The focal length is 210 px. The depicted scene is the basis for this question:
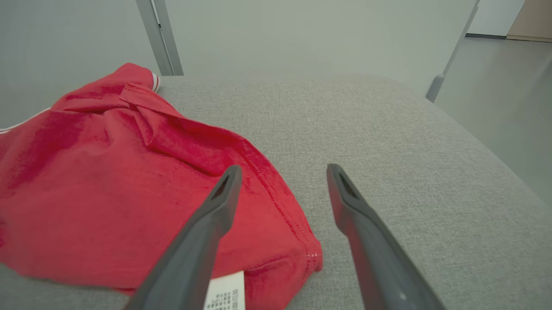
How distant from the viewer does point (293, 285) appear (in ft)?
0.410

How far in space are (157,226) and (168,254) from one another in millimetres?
84

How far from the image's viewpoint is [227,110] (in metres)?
0.291

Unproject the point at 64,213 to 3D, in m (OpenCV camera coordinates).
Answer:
(-0.140, 0.039, 0.135)

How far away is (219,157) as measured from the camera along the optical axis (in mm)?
193

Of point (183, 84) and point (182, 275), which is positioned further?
point (183, 84)

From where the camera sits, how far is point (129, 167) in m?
0.149

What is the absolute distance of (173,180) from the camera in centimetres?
16.2

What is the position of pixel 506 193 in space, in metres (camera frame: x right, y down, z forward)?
(0.223, 0.038, 0.197)

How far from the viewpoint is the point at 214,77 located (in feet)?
1.280

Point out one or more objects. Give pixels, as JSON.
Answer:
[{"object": "floor", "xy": [508, 107]}]

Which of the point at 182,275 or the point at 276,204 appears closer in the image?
the point at 182,275

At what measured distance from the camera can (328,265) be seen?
0.489 ft

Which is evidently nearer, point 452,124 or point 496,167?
point 496,167

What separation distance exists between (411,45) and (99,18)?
38.21 inches

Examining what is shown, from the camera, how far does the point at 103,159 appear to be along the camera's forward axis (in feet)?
0.486

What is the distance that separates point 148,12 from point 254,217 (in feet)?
2.346

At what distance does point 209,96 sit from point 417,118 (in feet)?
0.995
